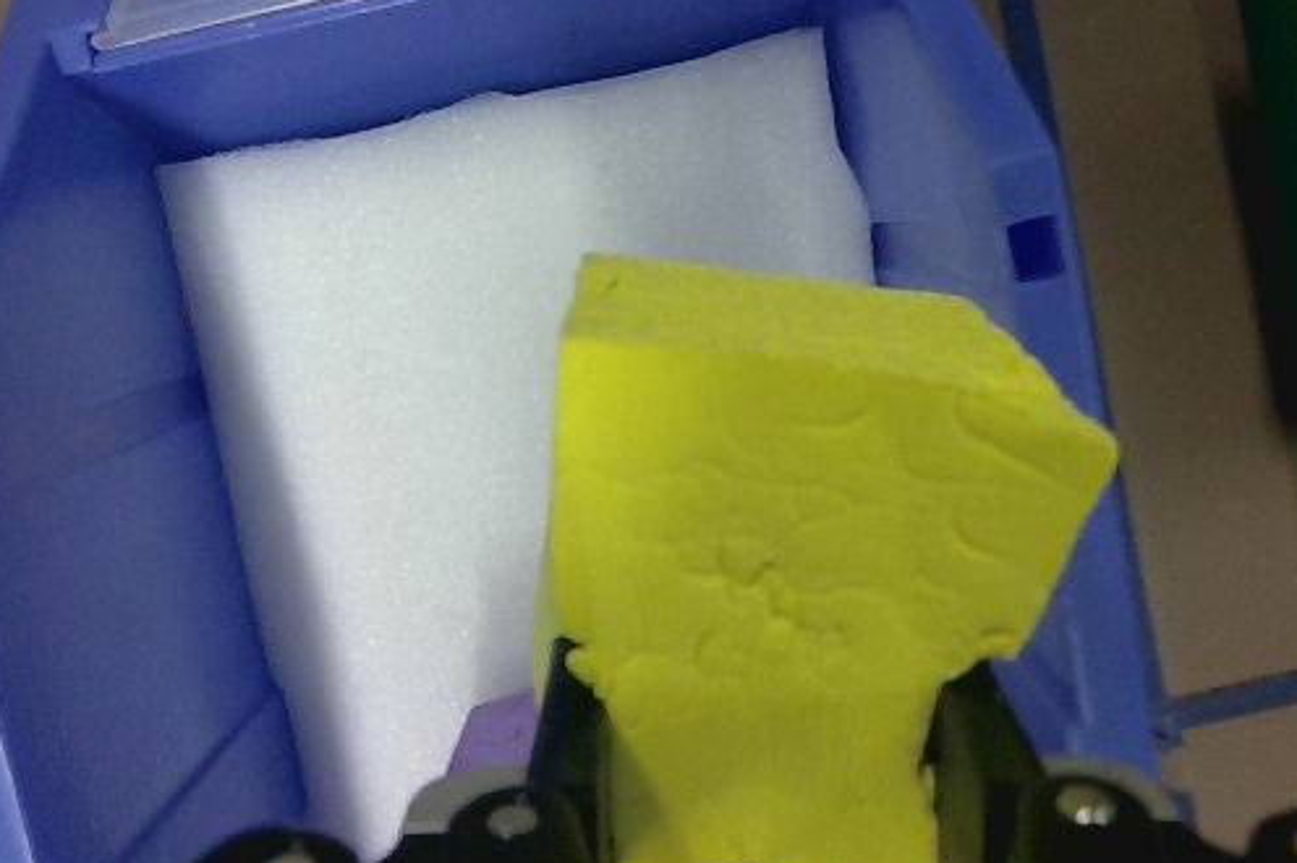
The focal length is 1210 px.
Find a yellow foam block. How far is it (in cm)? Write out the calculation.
Location: (796, 579)
Opposite edges: (547, 561), (1047, 601)
Apparent size = √((1047 − 547)² + (601 − 561)²) = 502 px
True size ≈ 5.6 cm
Depth = focal length × true size / apparent size = 1210 × 5.6 / 502 = 13.5 cm
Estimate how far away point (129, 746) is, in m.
0.245
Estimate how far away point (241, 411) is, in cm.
31.1
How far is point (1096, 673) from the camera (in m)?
0.206
